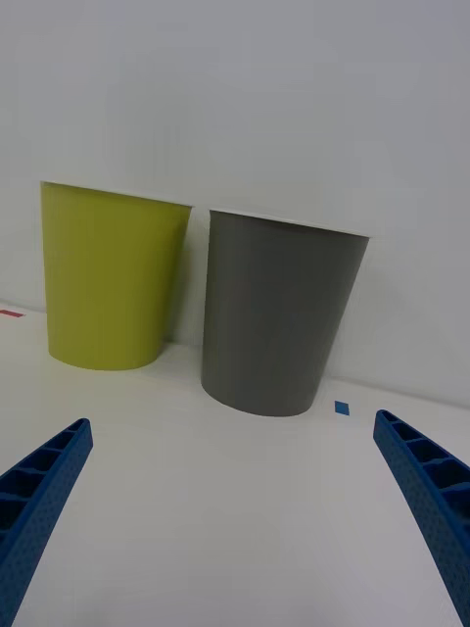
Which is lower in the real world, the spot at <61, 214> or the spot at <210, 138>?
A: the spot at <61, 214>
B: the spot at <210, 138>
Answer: A
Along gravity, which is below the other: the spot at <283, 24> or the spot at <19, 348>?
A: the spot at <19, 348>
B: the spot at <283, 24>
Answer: A
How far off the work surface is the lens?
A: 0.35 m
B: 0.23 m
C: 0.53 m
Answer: B
